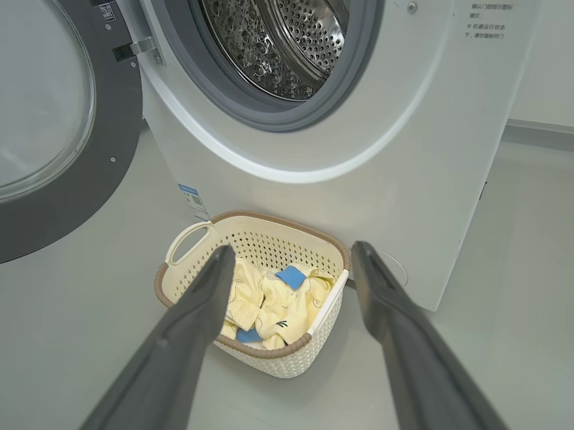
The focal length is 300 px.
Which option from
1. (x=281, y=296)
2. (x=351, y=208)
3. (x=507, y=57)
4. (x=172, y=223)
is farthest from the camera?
(x=172, y=223)

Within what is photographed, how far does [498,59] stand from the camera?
0.729 feet

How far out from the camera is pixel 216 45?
1.532 ft

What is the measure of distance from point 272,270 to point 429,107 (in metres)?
0.39

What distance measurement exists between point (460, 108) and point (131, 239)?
768 millimetres

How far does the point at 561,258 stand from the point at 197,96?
0.72 meters

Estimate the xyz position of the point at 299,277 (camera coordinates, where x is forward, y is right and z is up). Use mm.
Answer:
(503, 21, -106)

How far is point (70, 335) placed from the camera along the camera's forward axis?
1.892ft

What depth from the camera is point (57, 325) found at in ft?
1.97

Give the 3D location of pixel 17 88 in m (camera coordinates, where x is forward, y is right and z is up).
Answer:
(0.365, -0.339, 0.160)

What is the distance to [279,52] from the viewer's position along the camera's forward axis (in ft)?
1.91

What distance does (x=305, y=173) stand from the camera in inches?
17.70

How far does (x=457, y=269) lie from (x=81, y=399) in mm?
692

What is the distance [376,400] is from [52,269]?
0.79m

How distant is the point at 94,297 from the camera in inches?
25.24

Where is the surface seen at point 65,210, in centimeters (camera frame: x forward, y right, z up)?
(45.7, -34.1, 0.7)

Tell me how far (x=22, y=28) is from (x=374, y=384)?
0.66 metres

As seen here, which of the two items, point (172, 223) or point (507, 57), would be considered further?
point (172, 223)

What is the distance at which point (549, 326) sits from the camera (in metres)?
0.45

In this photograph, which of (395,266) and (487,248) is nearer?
(395,266)

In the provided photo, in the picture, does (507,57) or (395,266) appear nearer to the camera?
(507,57)

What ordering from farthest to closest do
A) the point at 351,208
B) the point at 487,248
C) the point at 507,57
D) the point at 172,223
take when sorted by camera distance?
the point at 172,223
the point at 487,248
the point at 351,208
the point at 507,57

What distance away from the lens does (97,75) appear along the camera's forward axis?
406 millimetres
